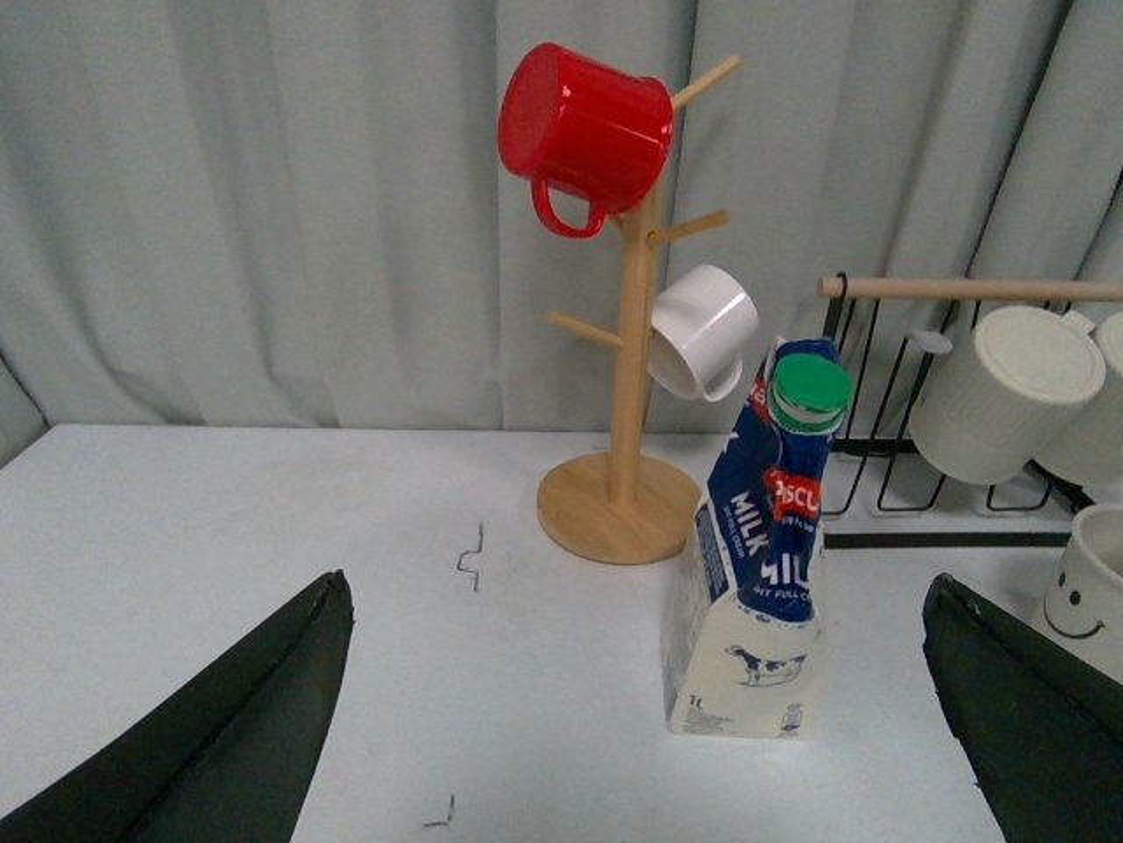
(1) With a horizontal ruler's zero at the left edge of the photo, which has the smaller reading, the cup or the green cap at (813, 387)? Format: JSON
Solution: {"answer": "the cup"}
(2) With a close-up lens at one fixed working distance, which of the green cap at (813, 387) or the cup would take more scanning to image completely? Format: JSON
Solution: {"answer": "the cup"}
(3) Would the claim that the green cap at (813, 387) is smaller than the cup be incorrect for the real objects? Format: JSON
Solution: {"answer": "no"}
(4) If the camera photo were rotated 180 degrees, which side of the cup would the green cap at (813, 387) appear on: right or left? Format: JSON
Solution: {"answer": "left"}
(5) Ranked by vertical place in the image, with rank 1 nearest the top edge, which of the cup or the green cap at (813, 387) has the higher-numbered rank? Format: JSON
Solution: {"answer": "the green cap"}
